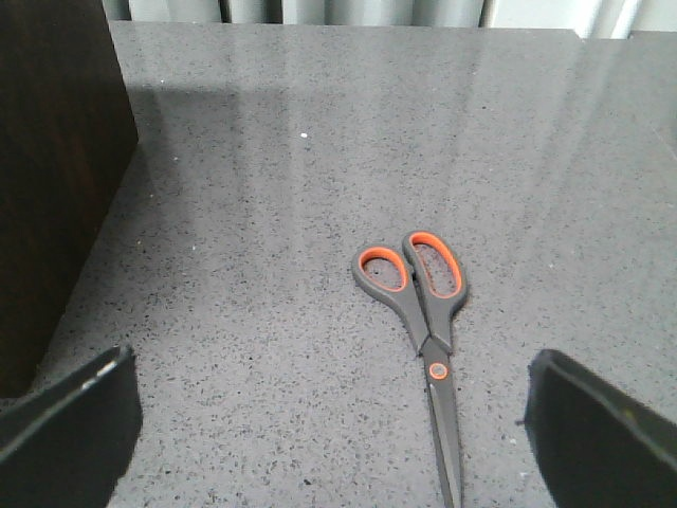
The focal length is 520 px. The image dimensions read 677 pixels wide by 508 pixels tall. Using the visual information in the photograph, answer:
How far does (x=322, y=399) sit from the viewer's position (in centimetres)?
30.3

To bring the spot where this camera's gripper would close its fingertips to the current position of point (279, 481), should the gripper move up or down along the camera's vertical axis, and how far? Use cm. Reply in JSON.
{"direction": "down", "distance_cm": 9.2}

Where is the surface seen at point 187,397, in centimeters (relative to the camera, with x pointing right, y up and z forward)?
(-9.0, -8.9, 30.1)

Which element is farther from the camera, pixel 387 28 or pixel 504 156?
pixel 387 28

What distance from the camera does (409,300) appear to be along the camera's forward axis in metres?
0.34

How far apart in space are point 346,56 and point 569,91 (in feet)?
0.82

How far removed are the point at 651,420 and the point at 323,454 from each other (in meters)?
0.22

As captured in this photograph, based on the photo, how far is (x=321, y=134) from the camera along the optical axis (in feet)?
1.62

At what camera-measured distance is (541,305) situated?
358 millimetres

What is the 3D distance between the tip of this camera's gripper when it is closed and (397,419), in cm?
19.4

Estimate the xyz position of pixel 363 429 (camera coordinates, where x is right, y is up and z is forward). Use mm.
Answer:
(12, -104, 292)

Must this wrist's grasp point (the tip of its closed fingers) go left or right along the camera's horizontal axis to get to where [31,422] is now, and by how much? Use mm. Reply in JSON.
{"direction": "left", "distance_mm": 49}

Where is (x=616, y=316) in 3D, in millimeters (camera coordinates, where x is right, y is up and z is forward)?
(185, -50, 353)

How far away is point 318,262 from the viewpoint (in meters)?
0.38

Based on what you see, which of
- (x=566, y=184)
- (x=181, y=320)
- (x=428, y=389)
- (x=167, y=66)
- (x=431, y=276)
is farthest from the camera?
(x=167, y=66)

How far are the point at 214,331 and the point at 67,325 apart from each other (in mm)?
92

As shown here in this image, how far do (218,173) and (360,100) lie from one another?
180 millimetres

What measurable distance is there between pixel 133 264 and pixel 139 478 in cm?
15.3

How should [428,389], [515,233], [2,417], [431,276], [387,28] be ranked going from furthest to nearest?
[387,28] → [515,233] → [431,276] → [428,389] → [2,417]

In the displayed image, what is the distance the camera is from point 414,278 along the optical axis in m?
0.37

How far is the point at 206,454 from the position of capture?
0.28m

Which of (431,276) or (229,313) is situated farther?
(431,276)

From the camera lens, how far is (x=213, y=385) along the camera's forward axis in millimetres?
307

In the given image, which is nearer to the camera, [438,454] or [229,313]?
[438,454]

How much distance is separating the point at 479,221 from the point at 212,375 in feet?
0.77

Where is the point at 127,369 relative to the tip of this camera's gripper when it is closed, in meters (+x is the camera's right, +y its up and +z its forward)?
(-0.045, 0.006, -0.011)

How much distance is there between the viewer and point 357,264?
367mm
